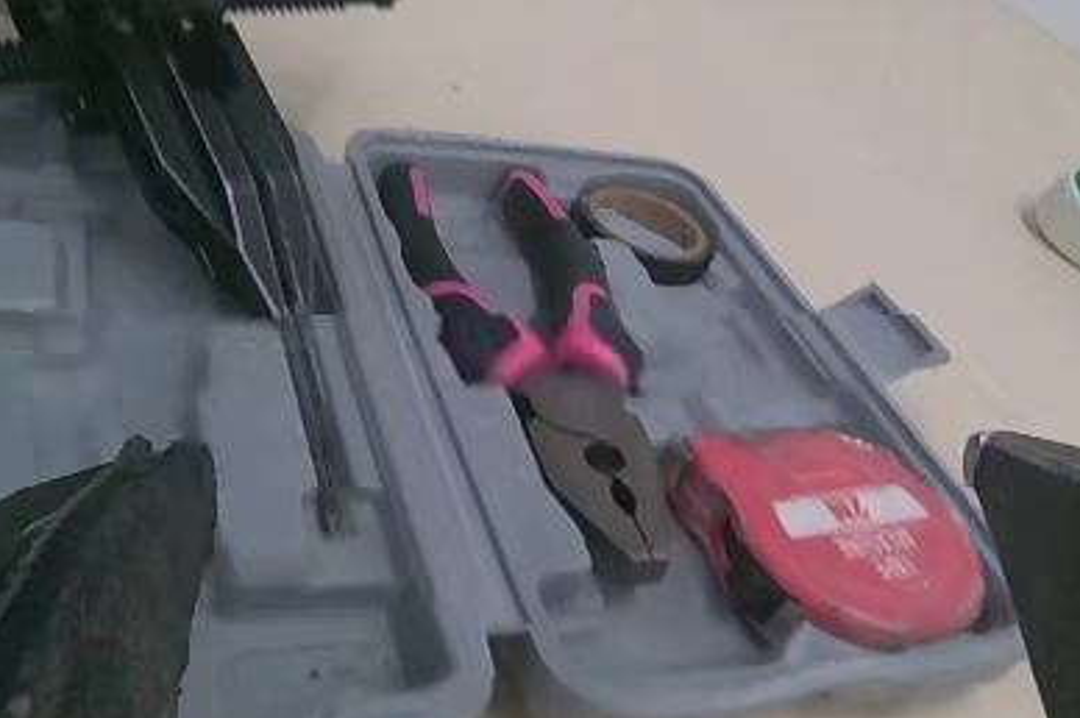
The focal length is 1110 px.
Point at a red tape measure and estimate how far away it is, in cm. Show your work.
Position in the image: (816, 532)
Edges: (697, 539), (967, 539)
Span in the image = 967 - 697 = 270 px
Physical span ≈ 5.9 cm
Depth = focal length × physical span / span in the image = 1110 × 5.9 / 270 = 24.3 cm
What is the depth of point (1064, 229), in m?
0.460
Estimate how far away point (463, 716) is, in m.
0.172
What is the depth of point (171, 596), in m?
0.089
